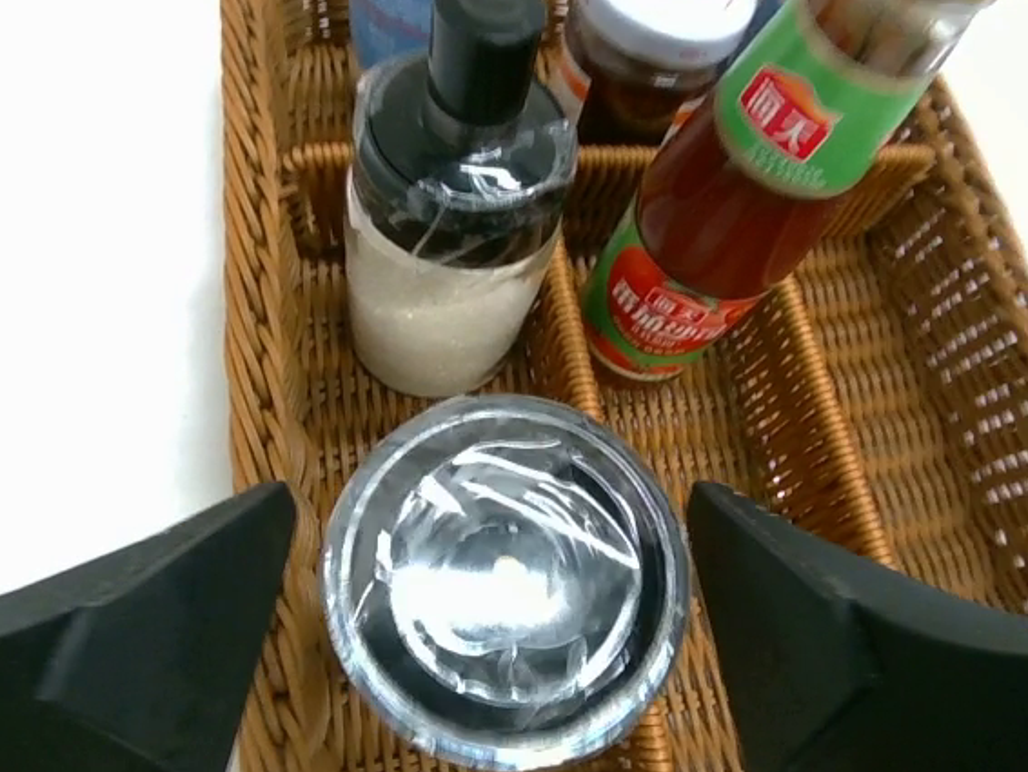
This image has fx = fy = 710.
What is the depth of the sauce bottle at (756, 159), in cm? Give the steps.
Actual span ≈ 4.3 cm
Edges: (697, 111), (830, 218)
Span in the image = √((830 − 697)² + (218 − 111)²) = 171 px
Distance from the camera = focal length × actual span / span in the image = 710 × 4.3 / 171 = 17.9 cm
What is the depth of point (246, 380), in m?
0.205
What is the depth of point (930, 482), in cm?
29.2
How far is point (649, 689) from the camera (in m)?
0.117
